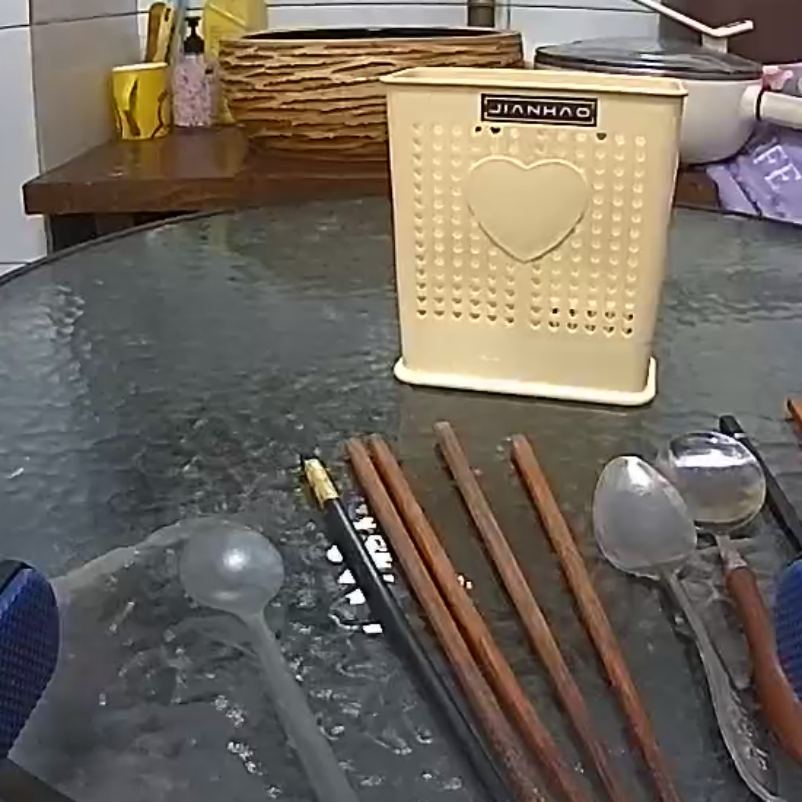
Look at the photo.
Scanning this image left to right, as in English, would you reach the wooden-handled spoon at pixel column 718, row 484 after or before the centre?
After.
If this photo were rotated 90 degrees counterclockwise, would the wooden-handled spoon at pixel column 718, row 484 end up nearer the bottom or top?
Top.
For someone behind the camera facing the same way, is the metal spoon at pixel column 637, row 535 on their left-hand side?
No.
